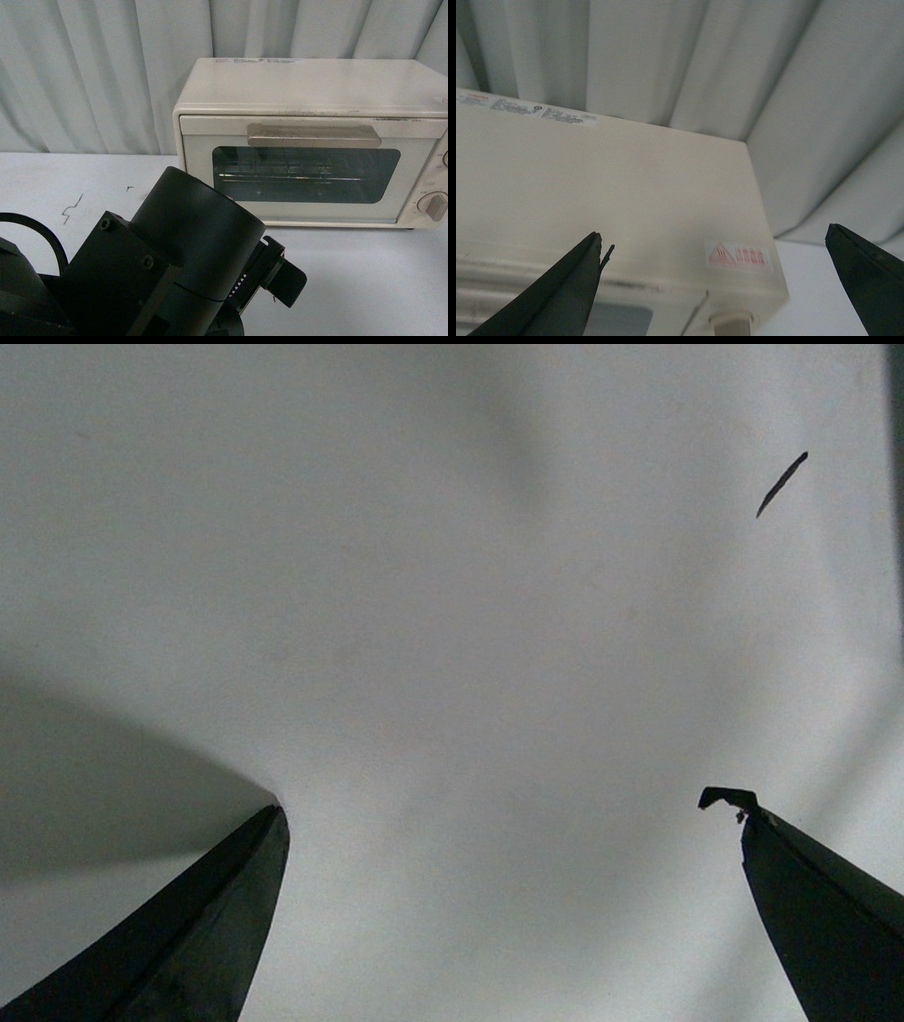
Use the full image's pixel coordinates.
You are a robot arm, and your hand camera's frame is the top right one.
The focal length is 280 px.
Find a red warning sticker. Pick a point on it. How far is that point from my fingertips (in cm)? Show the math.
Where the fingertips would meet: at (702, 234), depth ~ 10.0 cm
Red warning sticker: at (739, 255), depth ~ 22.1 cm
Forward = object depth - fingertip depth = 22.1 - 10.0 = 12.1 cm
Right of the fingertips ~ 3.9 cm
Down from the fingertips ~ 4.4 cm
Total distance = sqrt(forward**2 + right**2 + down**2) = sqrt(12.1**2 + 3.9**2 + 4.4**2) = 13.5 cm
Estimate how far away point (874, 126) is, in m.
0.342
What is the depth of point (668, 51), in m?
0.278
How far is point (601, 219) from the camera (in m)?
0.217
